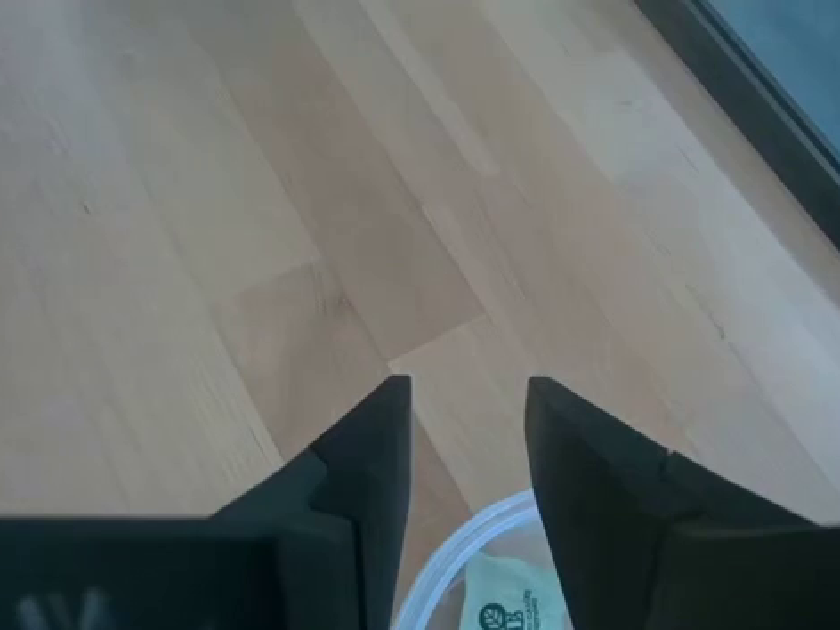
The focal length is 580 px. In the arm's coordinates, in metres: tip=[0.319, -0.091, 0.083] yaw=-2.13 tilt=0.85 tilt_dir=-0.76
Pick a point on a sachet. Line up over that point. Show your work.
Sachet: at (516, 613)
Spot straight below the gripper: (386, 500)
Gap right in the picture ≈ 0.043 m
Gap up in the picture ≈ -0.033 m
Picture right, in the arm's axes = (cos(yaw), sin(yaw)) = (cos(-2.13), sin(-2.13)) = (-0.531, -0.848)
Picture up, in the arm's axes = (-sin(yaw), cos(yaw)) = (0.848, -0.531)
Move = gap right × picture right + gap up × picture up = 0.043 × (-0.531, -0.848) + (-0.033) × (0.848, -0.531) = (-0.051, -0.019) m
Goal = tip + move = (0.319, -0.091) + (-0.051, -0.019) = (0.268, -0.110) m
Length of the move = √((-0.051)² + (-0.019)²) = 0.054 m
Lined up to begin with (within 0.02 m)? 0.054 ≥ 0.02, so no
